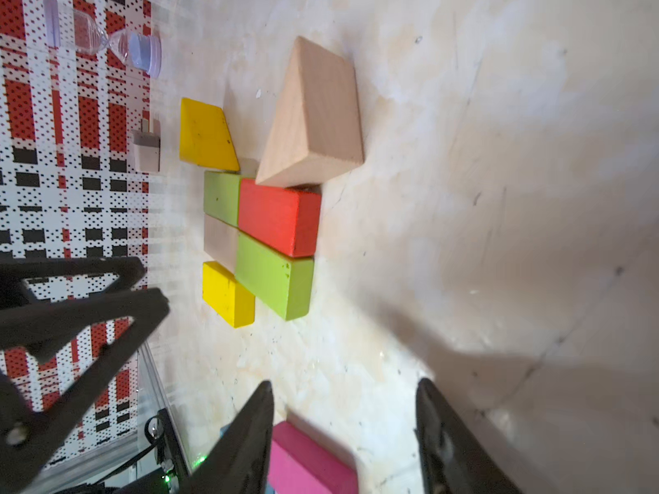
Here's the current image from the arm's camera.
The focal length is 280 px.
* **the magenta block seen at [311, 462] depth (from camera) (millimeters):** 137
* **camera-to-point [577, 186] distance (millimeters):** 66
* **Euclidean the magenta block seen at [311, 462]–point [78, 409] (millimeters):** 106
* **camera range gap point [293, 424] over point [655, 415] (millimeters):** 108
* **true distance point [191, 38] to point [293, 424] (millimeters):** 316
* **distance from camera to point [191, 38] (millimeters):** 262
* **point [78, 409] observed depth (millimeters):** 123
